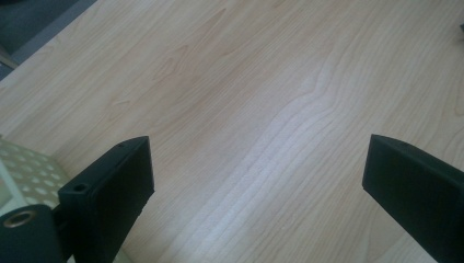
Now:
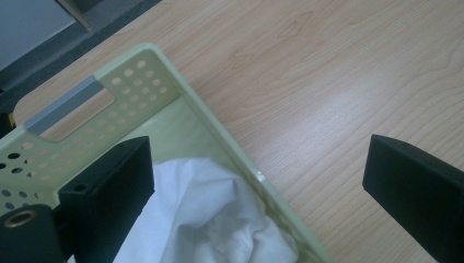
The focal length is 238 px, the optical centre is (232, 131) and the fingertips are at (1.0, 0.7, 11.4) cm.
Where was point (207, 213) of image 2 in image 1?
out of view
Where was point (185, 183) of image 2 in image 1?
out of view
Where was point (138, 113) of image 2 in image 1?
out of view
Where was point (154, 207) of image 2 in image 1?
out of view
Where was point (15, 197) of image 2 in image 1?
out of view
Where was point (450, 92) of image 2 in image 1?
[318, 116]
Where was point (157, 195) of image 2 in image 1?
out of view
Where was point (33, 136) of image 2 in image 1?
out of view
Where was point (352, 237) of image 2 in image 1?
out of view
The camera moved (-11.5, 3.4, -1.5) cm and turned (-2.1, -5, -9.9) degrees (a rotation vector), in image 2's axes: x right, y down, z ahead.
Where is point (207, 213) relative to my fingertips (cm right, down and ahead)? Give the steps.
Match in image 1: out of view, so can't triangulate
Depth: about 22.3 cm
Right of the camera = (x - centre x) * depth / focal length = (207 - 232) * 22.3 / 238 = -2.3 cm
Down from the camera = (y - centre y) * depth / focal length = (213 - 131) * 22.3 / 238 = 7.7 cm
Offset = (right, down, depth) - fingertips = (-2.3, 7.7, 22.3) - (1.0, 0.7, 11.4) = (-3.3, 7.0, 10.9) cm
Between the fingers? no
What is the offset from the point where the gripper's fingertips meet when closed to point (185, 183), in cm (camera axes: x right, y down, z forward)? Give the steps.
Match in image 1: out of view, so can't triangulate
Depth: about 24.5 cm
Right of the camera = (x - centre x) * depth / focal length = (185 - 232) * 24.5 / 238 = -4.8 cm
Down from the camera = (y - centre y) * depth / focal length = (183 - 131) * 24.5 / 238 = 5.4 cm
Offset = (right, down, depth) - fingertips = (-4.8, 5.4, 24.5) - (1.0, 0.7, 11.4) = (-5.8, 4.7, 13.1) cm
Between the fingers? no
